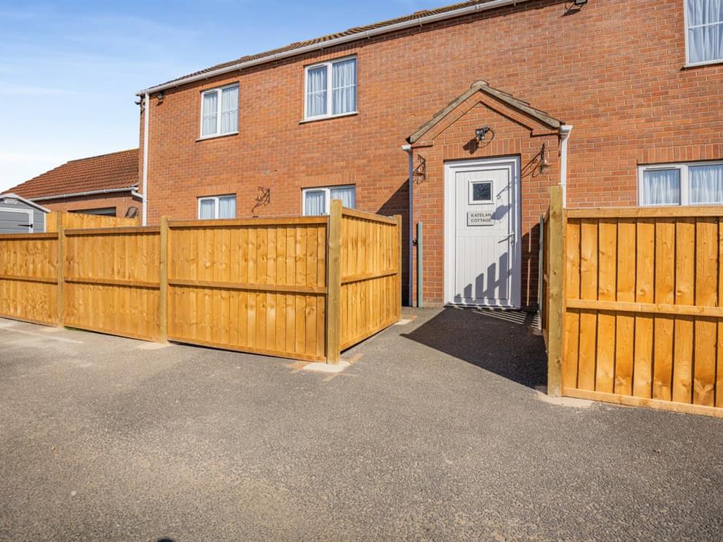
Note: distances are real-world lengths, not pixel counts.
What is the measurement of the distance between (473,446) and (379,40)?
9.79 m

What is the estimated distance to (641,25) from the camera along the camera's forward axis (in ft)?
26.0

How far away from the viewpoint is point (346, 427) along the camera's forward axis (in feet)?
10.7

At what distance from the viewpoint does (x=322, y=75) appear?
10.9m

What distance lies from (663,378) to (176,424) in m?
4.06

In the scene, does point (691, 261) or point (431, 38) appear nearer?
point (691, 261)

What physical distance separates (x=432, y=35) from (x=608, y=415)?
8913mm

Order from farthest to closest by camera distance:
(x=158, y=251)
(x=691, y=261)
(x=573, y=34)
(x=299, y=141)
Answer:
(x=299, y=141) > (x=573, y=34) > (x=158, y=251) > (x=691, y=261)

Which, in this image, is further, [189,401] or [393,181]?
[393,181]

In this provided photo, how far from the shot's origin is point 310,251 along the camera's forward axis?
513 centimetres

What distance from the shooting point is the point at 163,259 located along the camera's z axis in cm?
613

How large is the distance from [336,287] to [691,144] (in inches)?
283

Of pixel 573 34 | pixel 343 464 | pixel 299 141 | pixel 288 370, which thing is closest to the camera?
pixel 343 464

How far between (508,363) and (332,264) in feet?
7.80

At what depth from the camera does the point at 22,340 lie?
6.70 meters

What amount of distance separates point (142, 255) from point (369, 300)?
3.58m

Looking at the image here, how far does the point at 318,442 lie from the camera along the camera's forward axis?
9.84 feet

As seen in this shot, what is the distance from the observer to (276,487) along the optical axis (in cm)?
243

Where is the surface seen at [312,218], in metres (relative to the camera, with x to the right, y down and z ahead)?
(-0.60, -0.64, 5.09)

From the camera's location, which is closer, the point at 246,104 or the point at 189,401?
the point at 189,401

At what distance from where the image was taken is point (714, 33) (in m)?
7.66

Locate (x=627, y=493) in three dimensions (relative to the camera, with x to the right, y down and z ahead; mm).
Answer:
(1493, 1247, 2363)

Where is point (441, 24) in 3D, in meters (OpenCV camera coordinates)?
(1.79, -5.53, 9.42)
